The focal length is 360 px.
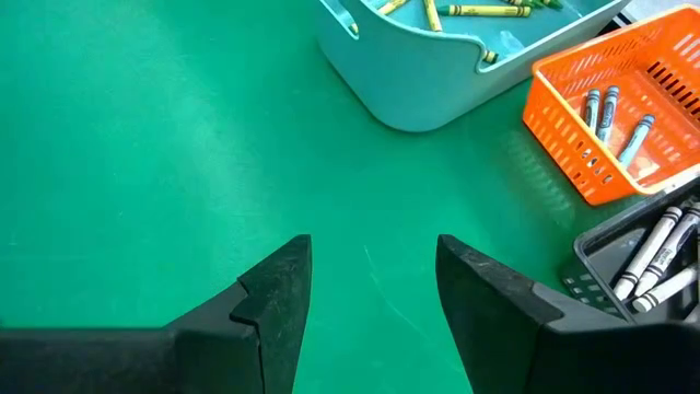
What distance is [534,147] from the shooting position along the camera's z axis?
286mm

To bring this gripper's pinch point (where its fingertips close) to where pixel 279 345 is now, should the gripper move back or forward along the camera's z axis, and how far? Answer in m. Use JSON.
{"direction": "back", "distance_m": 0.039}

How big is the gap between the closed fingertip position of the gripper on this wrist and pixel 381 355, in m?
0.144

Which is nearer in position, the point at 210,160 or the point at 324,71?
the point at 210,160

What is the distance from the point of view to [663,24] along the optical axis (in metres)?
0.276

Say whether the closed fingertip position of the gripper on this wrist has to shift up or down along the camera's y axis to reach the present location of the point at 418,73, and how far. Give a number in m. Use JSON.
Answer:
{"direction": "up", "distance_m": 0.090}

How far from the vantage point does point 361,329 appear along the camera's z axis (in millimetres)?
232

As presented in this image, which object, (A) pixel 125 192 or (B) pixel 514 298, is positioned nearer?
(B) pixel 514 298

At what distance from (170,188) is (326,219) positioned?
0.125 metres

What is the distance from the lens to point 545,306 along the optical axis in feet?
0.211

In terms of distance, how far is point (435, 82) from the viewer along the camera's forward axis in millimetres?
219

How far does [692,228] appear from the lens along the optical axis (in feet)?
0.812

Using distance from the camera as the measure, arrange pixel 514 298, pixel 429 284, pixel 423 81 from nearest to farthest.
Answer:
pixel 514 298, pixel 423 81, pixel 429 284

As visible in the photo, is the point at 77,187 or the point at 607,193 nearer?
the point at 607,193

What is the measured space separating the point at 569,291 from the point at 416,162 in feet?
0.457

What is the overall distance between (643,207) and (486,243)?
0.094 metres

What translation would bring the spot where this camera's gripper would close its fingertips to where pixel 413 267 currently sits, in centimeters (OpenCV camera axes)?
(3.5, 3.3, 13.9)

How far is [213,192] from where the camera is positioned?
0.274m

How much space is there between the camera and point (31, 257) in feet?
0.832

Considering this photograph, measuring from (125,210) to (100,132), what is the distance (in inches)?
3.21

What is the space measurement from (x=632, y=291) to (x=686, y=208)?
0.267 ft

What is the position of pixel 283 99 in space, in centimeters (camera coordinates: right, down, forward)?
(-5.6, -8.2, 31.0)

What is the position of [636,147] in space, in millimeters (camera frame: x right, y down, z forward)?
(224, -36, 274)

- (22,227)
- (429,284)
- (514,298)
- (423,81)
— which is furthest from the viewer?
(22,227)

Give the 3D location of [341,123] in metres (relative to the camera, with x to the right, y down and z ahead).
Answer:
(-0.005, -0.059, 0.298)

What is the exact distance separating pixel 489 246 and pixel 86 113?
1.145 ft

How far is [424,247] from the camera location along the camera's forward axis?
10.00 inches
